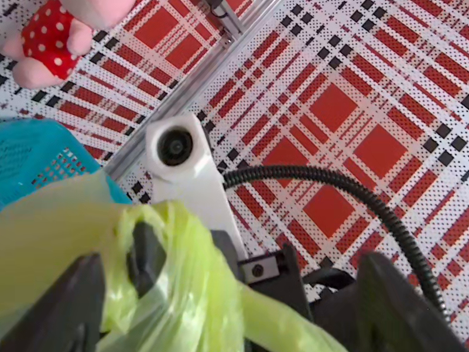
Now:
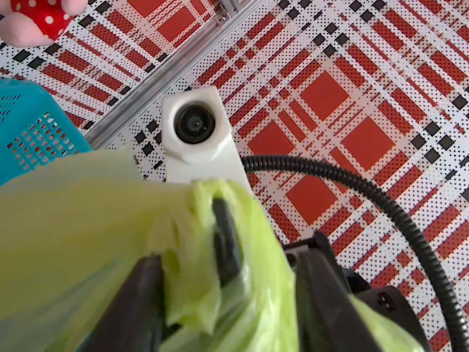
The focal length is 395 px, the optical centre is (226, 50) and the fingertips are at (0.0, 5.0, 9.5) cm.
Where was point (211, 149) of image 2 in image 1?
[190, 169]
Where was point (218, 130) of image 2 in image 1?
[195, 151]
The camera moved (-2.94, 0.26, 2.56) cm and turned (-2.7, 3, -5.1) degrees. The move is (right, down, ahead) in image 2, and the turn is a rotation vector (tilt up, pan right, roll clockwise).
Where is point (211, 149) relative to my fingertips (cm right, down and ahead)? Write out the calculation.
Match in image 1: (190, 169)
Lens distortion: small
Without the rotation = (190, 169) rotated by (2.7, -3, 5.1) degrees = (160, 145)
Disparity in x = 160 − 211 = -51 px
Pixels from centre = 160 − 226 = -66 px
Depth = (focal length × move right − pixels from centre × move ahead) ÷ disparity = (395 × (-2.94) − (-66) × 2.56) ÷ (-51) = (-1161.3 − (-168.96)) ÷ (-51) = -992.34 ÷ (-51) = 19.5 cm
Right of the camera ≈ -0.8 cm
Down from the camera ≈ 4.5 cm
From the fingertips = (right, down, depth) − fingertips = (-0.8, 4.5, 19.5) − (0.0, 5.0, 9.5) = (-0.8, -0.5, 10.0) cm
Would closing now pinch that exact spot? no
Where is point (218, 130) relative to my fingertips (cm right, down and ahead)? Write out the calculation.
Match in image 1: (195, 151)
Lens distortion: small
Without the rotation = (195, 151) rotated by (2.7, -3, 5.1) degrees = (167, 128)
Disparity in x = 167 − 218 = -51 px
Pixels from centre = 167 − 226 = -59 px
Depth = (focal length × move right − pixels from centre × move ahead) ÷ disparity = (395 × (-2.94) − (-59) × 2.56) ÷ (-51) = (-1161.3 − (-151.04)) ÷ (-51) = -1010.26 ÷ (-51) = 19.8 cm
Right of the camera ≈ -0.4 cm
Down from the camera ≈ 3.7 cm
From the fingertips = (right, down, depth) − fingertips = (-0.4, 3.7, 19.8) − (0.0, 5.0, 9.5) = (-0.4, -1.3, 10.3) cm
Would closing now pinch that exact spot? no
